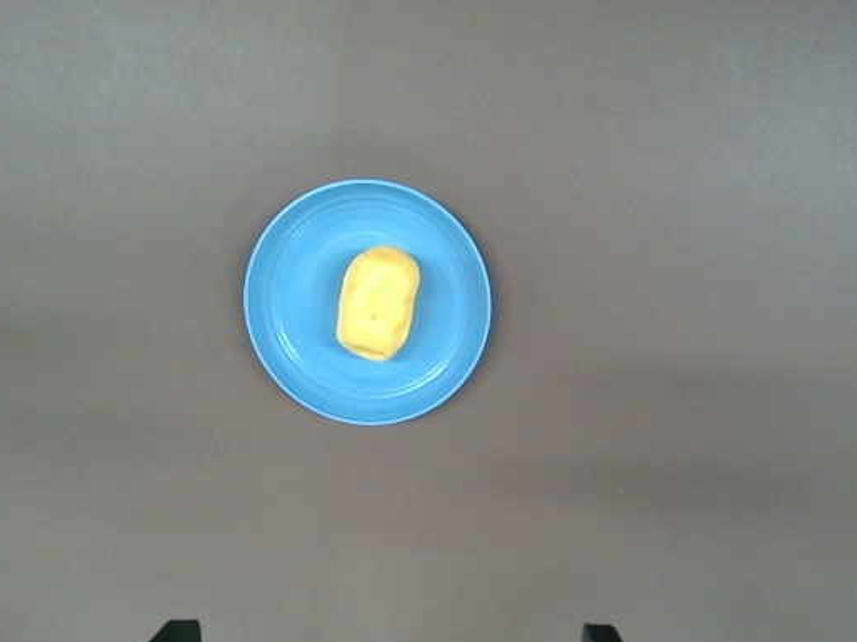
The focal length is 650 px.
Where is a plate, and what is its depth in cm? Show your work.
Position in the image: (305, 250)
Edges: (244, 302), (491, 302)
Span in pixels = 491 - 244 = 247 px
Physical span ≈ 20.1 cm
Distance from the camera = focal length * physical span / span in pixels = 650 * 20.1 / 247 = 52.9 cm
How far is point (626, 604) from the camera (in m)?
0.633
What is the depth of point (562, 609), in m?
0.635
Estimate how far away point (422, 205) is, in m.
0.509
